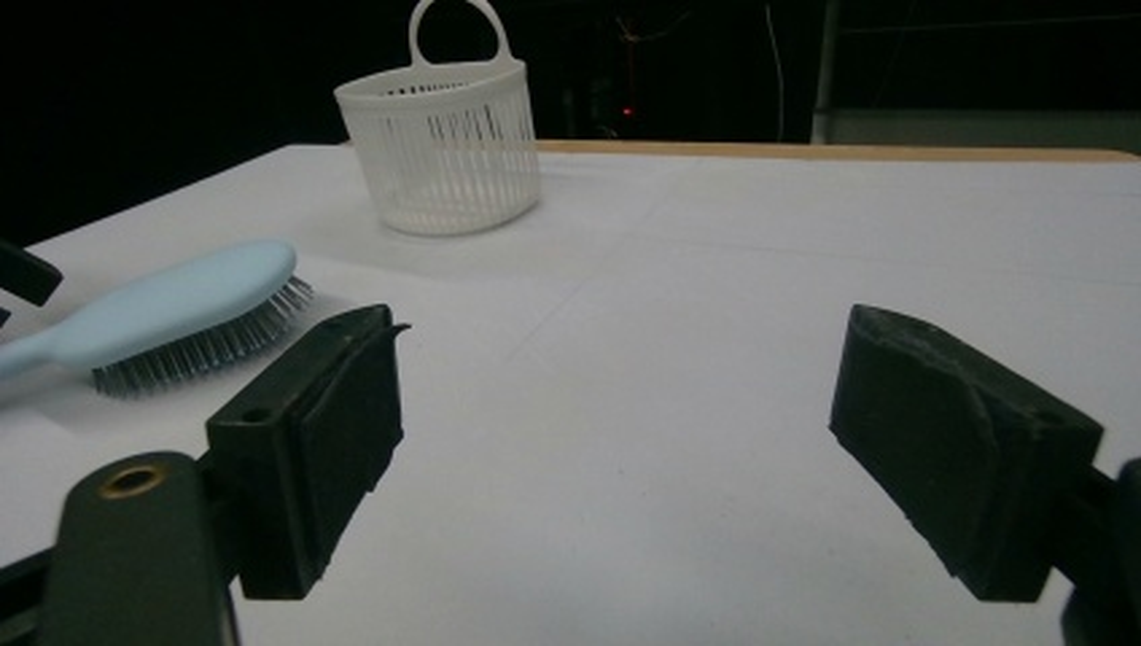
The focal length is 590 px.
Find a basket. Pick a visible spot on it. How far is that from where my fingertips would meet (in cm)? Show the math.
Where the fingertips would meet: pixel (615, 356), depth ≈ 11.2 cm
Basket: pixel (437, 117), depth ≈ 34.3 cm
Forward = object depth - fingertip depth = 34.3 - 11.2 = 23.1 cm
Right of the fingertips ≈ -8.6 cm
Down from the fingertips ≈ -12.7 cm
Straight-line distance = √(forward² + right² + down²) = √(23.1² + (-8.6)² + (-12.7)²) = 27.7 cm
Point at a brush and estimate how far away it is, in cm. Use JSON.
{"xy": [203, 313], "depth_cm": 27.4}
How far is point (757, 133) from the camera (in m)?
1.681
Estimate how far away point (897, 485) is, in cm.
8.7
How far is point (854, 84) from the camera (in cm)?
150.4
